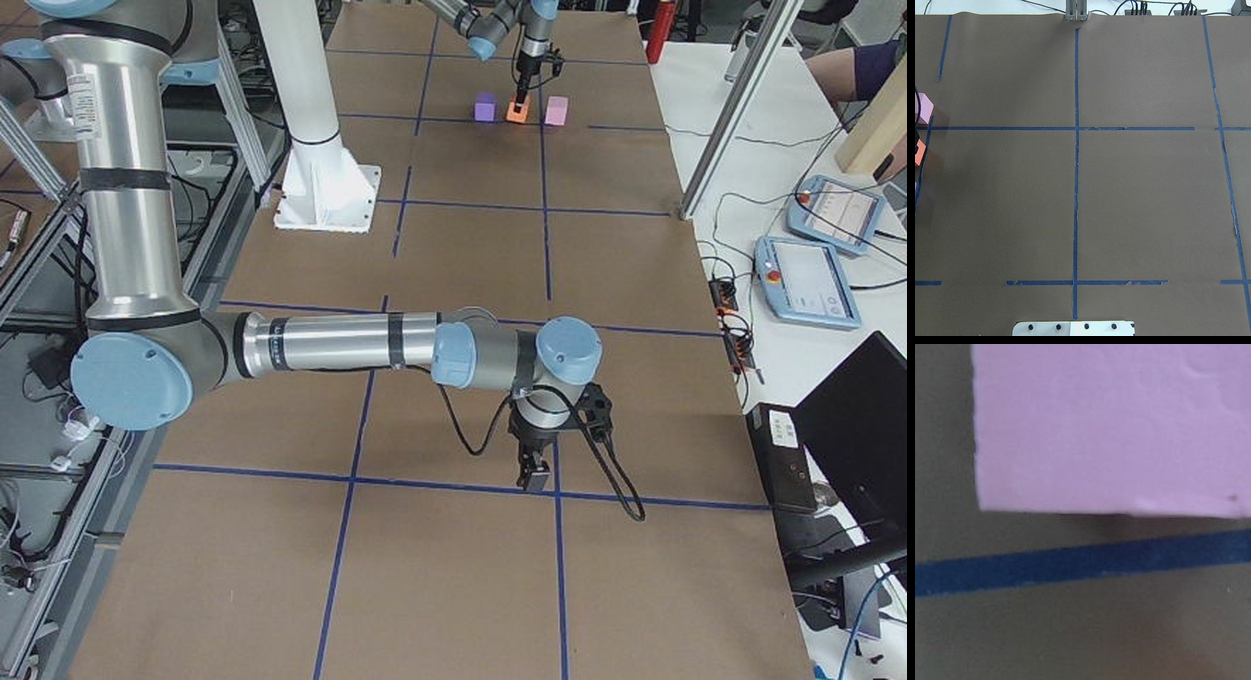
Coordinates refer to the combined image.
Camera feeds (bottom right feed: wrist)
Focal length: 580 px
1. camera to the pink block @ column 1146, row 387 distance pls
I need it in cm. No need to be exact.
10 centimeters.
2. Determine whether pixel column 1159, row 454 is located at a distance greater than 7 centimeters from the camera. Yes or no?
Yes.
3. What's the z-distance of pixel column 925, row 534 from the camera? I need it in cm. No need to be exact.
17 centimeters.
